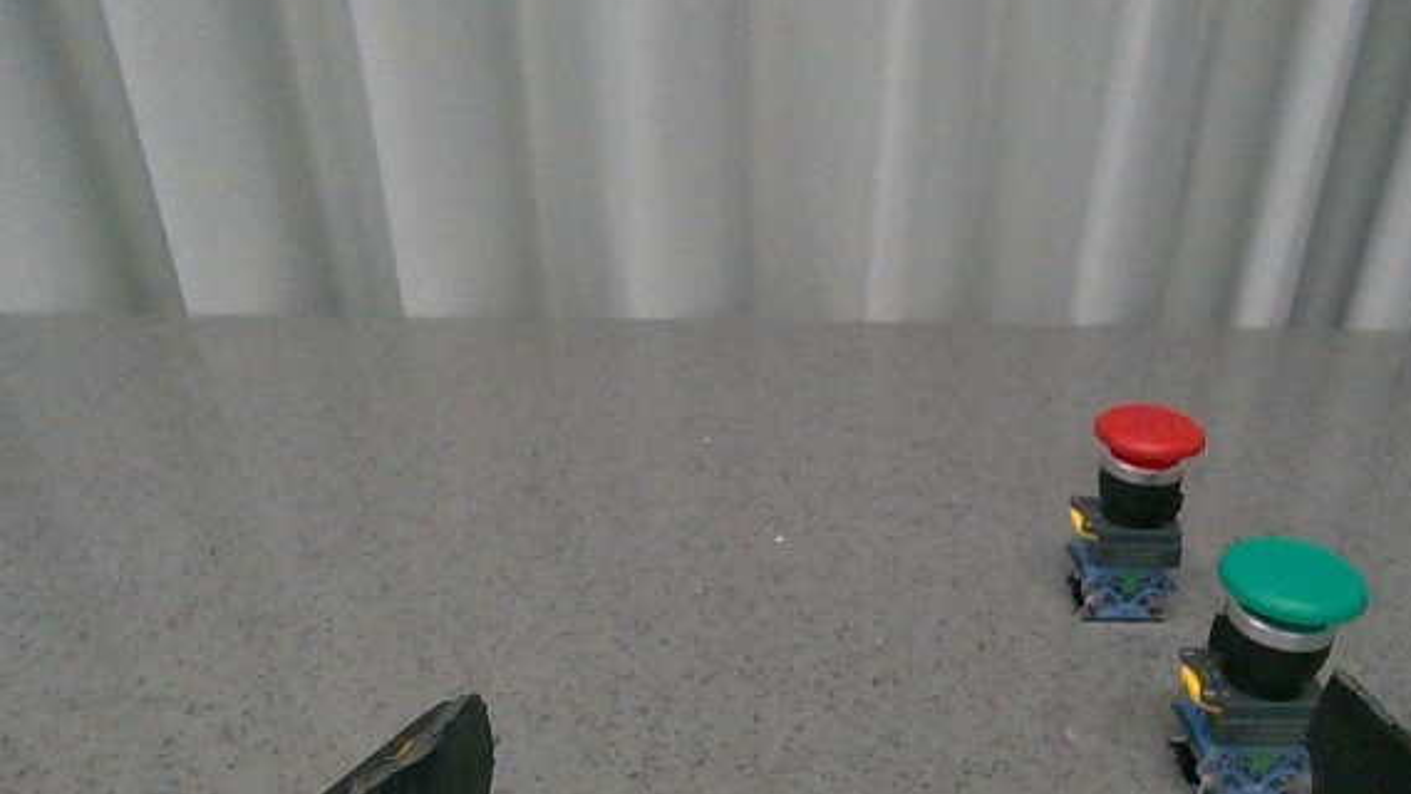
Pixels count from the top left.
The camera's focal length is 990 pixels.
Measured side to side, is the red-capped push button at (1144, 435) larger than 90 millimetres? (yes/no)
No.
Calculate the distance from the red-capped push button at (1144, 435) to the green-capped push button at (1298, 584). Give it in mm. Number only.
92
